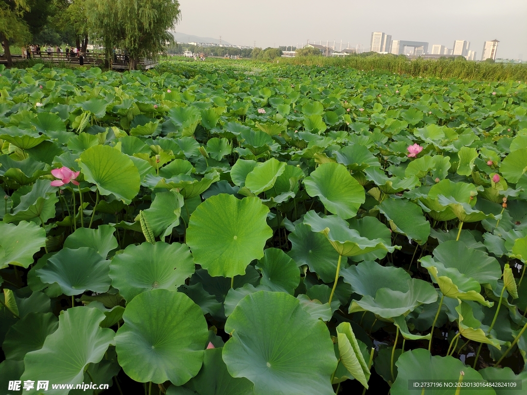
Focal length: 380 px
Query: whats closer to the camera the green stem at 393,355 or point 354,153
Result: green stem at 393,355
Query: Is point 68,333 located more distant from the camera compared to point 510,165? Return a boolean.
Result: false
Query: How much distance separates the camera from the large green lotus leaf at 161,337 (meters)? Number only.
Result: 1.71
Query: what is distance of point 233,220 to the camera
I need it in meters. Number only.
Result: 1.90
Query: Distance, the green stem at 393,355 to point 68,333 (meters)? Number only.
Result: 1.48
